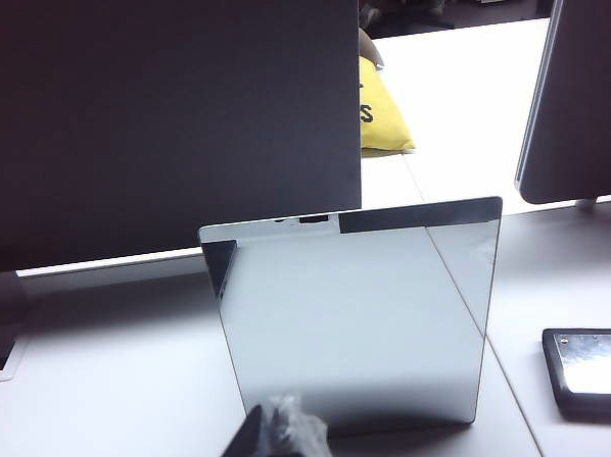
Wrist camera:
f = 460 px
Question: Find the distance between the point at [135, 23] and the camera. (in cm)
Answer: around 43.0cm

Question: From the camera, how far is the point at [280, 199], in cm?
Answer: around 55.4cm

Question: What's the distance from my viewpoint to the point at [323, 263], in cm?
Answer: around 31.5cm

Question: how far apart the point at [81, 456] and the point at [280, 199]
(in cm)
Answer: around 32.6cm

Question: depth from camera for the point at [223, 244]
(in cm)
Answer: around 30.1cm

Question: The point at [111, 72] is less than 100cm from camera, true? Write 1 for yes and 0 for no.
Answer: 1

